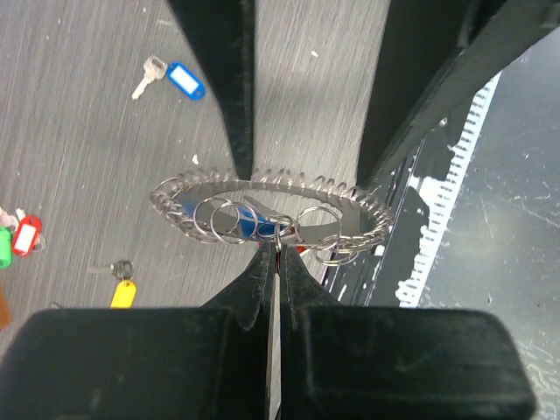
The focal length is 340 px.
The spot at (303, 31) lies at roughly 39 centimeters from the camera.
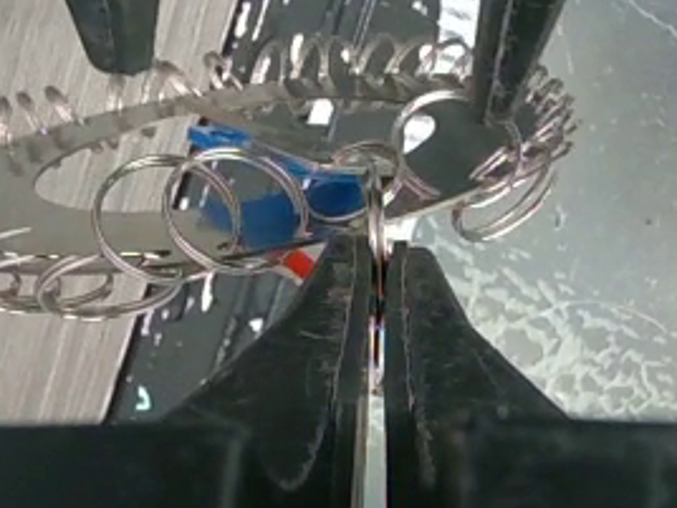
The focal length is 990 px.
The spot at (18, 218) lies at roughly 18 centimeters from the camera.
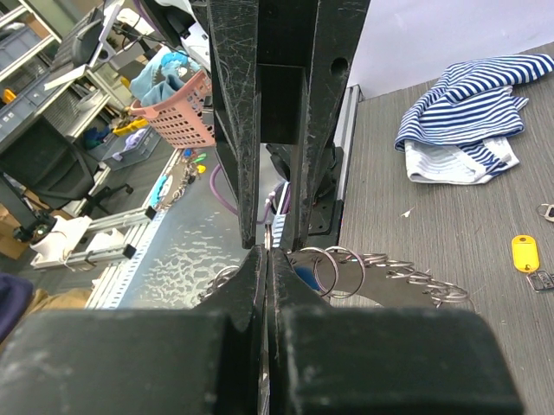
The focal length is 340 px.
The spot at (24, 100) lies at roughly 333 centimeters from the camera.
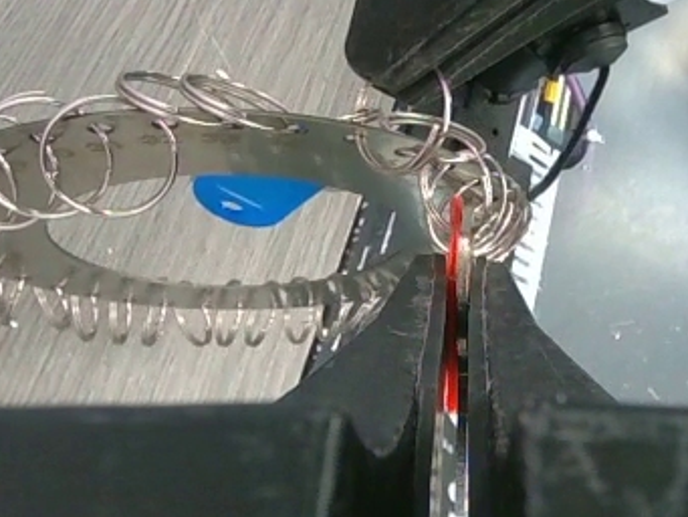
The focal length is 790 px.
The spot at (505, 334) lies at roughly 10 centimeters from the camera.
